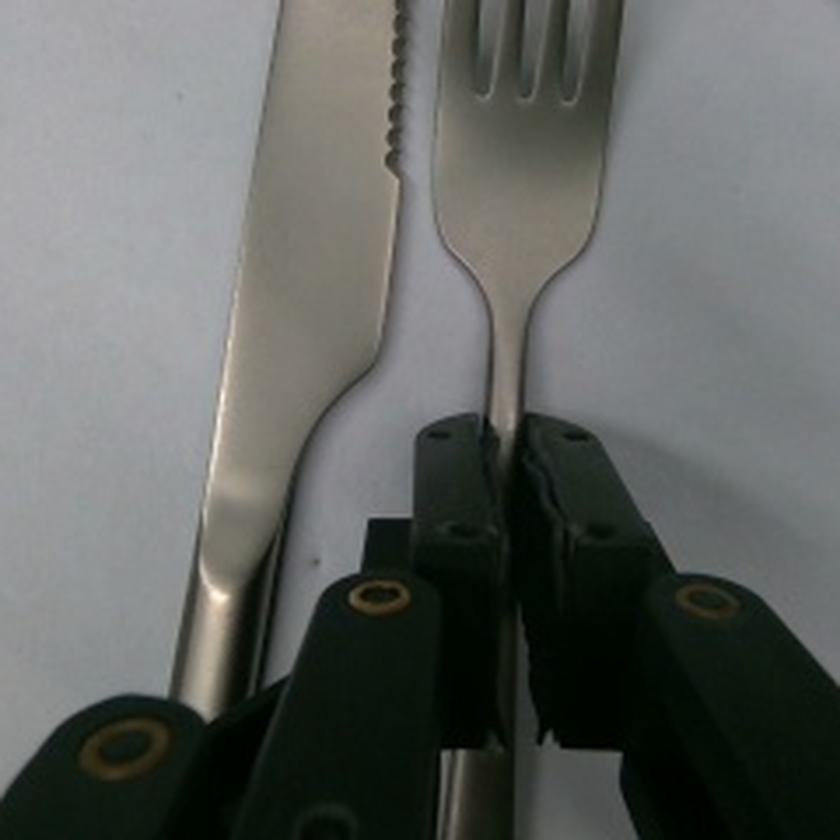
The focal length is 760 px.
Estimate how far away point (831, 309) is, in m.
0.106
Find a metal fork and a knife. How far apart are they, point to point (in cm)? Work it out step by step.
Metal fork: at (523, 117), depth ≈ 10.4 cm
Knife: at (323, 190), depth ≈ 10.5 cm
Gap in the image plane ≈ 2.9 cm
Depth gap = 10.5 - 10.4 = 0.1 cm
Distance = sqrt(gap in the image plane^2 + depth gap^2) = sqrt(2.9^2 + 0.1^2) = 2.9 cm
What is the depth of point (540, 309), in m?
0.107
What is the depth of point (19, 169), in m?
0.107
